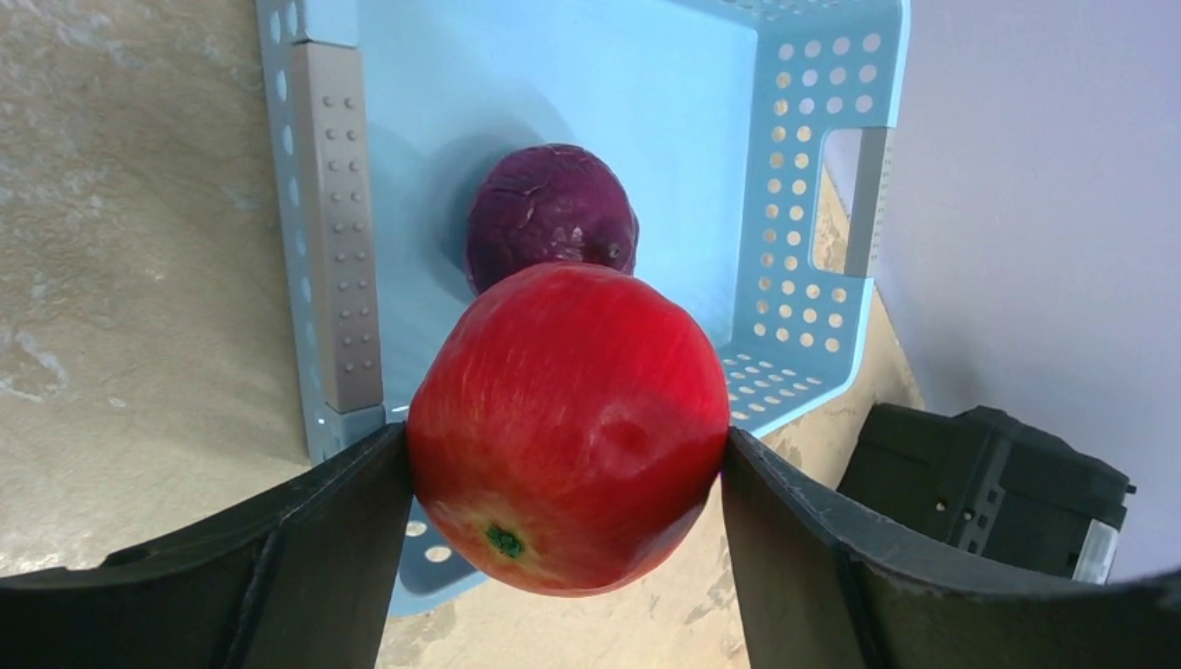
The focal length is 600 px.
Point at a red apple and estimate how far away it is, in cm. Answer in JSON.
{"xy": [559, 378], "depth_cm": 11.5}
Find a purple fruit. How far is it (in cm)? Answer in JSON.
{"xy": [552, 218], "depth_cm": 20.8}
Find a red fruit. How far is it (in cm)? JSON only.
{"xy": [567, 418], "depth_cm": 11.3}
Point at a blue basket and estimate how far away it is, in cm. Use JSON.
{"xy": [334, 211], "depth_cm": 12.7}
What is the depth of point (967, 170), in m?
0.411
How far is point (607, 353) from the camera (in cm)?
11.9
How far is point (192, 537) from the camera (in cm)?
7.9
